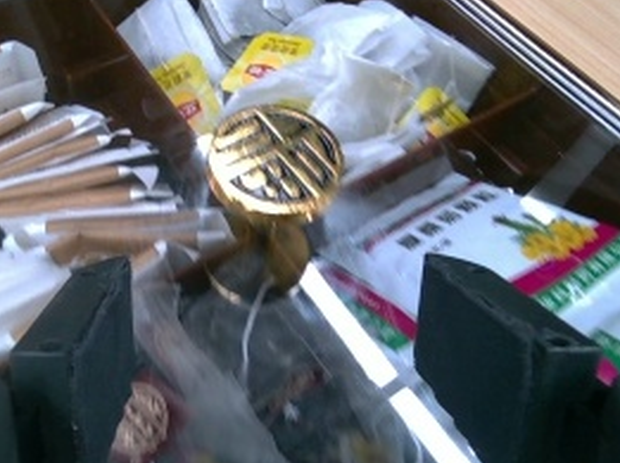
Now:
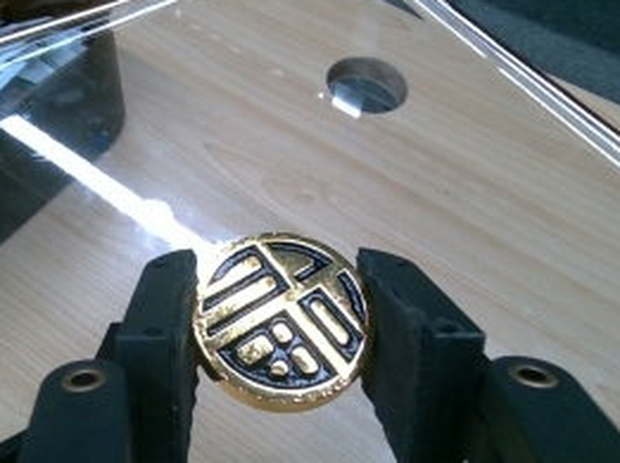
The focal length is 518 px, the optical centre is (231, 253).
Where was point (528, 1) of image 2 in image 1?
out of view
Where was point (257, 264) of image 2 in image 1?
moved
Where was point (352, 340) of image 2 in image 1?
moved
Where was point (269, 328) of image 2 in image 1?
moved
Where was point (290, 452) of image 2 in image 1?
out of view
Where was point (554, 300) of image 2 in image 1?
out of view
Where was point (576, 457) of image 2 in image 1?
on the gripper
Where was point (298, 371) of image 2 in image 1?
moved
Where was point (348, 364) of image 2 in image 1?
moved
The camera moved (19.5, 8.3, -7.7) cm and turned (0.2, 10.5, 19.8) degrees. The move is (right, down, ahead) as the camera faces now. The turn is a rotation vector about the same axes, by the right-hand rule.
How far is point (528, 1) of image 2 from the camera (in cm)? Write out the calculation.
Same point in image 1: out of view, so can't triangulate
Depth ~ 145.9 cm
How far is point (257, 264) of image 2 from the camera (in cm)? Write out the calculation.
Same point in image 1: it moved, so can't triangulate
Depth ~ 9.6 cm
